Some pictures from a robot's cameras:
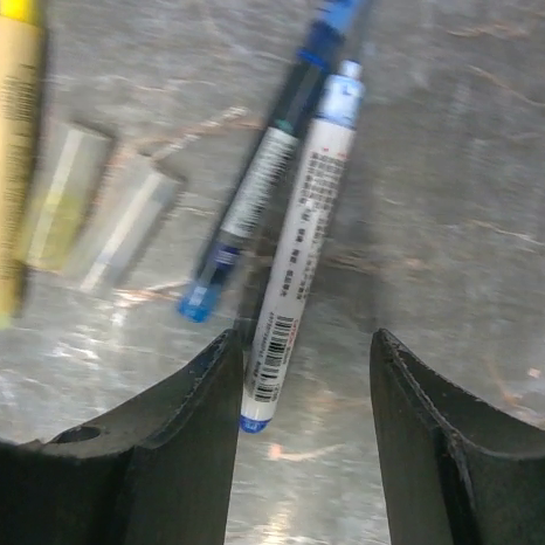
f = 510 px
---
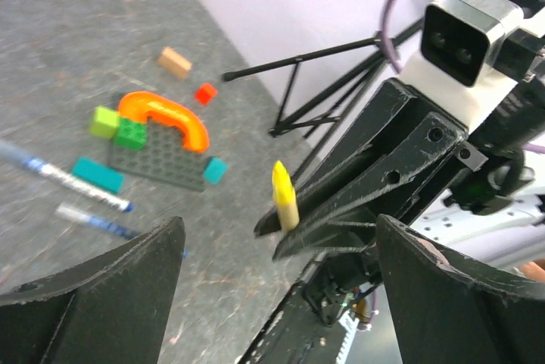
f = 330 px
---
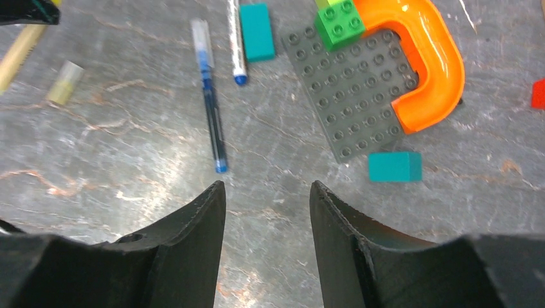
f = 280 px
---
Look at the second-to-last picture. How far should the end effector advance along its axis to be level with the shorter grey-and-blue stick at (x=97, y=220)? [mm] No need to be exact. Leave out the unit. 102
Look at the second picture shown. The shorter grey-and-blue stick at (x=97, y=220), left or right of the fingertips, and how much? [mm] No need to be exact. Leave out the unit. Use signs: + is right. -188
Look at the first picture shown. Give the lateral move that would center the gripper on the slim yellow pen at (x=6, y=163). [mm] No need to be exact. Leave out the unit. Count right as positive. -76
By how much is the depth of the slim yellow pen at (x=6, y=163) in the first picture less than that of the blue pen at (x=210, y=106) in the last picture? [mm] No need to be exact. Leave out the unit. 120
